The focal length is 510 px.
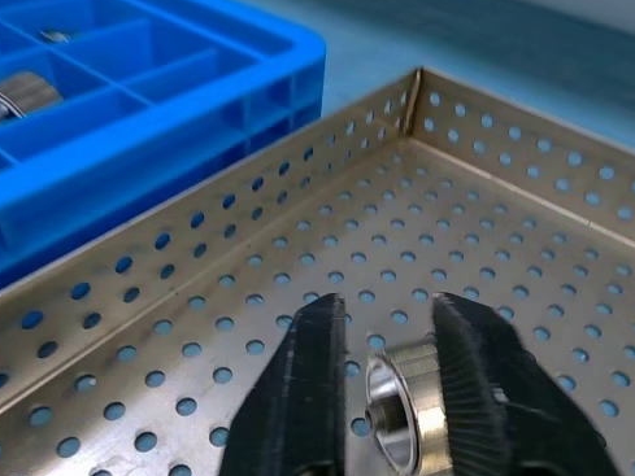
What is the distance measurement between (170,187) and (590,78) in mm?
326

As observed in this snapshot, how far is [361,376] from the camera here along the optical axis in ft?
0.57

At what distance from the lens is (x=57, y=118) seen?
203 millimetres

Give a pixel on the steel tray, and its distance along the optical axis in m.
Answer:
(243, 367), 0.173 m

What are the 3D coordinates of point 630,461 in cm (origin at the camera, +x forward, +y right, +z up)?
(15.6, 10.0, -7.1)

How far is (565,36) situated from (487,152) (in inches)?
9.32

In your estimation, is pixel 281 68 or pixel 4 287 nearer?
pixel 4 287

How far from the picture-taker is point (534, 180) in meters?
0.26

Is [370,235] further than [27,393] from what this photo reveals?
Yes

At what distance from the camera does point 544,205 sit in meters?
0.25

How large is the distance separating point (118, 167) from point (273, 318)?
7.5cm

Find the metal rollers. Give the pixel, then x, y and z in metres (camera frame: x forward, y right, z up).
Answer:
[410, 407], at (0.126, 0.023, -0.043)

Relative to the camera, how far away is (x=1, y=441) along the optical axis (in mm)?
148

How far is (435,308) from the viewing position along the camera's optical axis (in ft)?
0.32

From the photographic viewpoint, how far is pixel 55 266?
0.15 meters

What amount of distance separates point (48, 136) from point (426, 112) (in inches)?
7.17

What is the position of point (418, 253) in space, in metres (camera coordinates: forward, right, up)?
(0.222, 0.044, -0.007)

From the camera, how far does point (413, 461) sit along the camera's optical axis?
135 millimetres

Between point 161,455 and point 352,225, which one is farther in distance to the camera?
point 352,225
